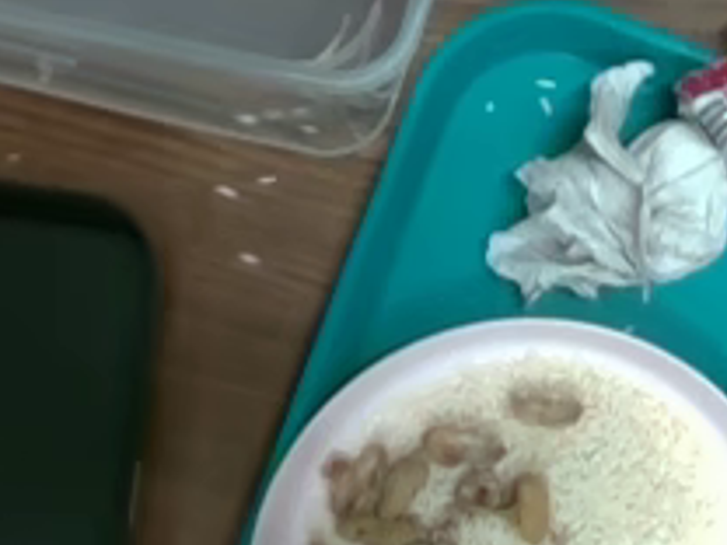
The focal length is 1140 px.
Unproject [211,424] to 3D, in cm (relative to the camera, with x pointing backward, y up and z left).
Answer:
(-39.4, -5.2, 5.1)

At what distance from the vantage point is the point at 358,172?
393 mm

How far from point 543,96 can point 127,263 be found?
151 millimetres

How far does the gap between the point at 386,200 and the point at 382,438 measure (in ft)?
0.258

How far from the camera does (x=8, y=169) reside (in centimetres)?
40.1

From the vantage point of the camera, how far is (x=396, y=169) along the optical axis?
0.377 m

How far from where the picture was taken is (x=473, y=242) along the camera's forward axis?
387 millimetres

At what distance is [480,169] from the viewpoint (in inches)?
15.27

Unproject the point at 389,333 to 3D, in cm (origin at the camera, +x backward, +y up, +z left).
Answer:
(-38.8, -2.1, -1.0)

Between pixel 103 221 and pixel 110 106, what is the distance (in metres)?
0.038

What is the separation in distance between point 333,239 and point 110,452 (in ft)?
0.343

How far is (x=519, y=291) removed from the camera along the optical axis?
385 millimetres

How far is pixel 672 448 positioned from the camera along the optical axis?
14.54 inches

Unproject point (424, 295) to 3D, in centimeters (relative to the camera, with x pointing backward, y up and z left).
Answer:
(-38.8, -0.8, -2.2)

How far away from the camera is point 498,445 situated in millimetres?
374

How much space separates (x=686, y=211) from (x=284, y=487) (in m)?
0.158

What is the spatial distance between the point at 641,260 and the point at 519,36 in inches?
3.36

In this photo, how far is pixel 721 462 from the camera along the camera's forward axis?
0.366 metres
